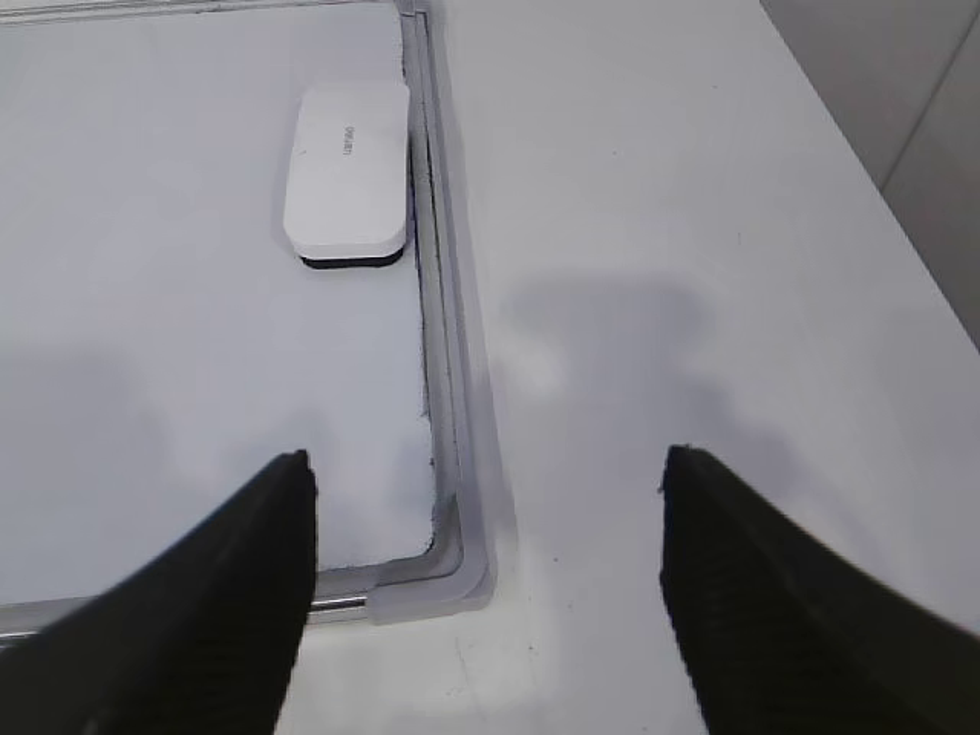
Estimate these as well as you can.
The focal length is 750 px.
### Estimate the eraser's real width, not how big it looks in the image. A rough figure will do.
~6 cm

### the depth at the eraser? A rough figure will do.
~39 cm

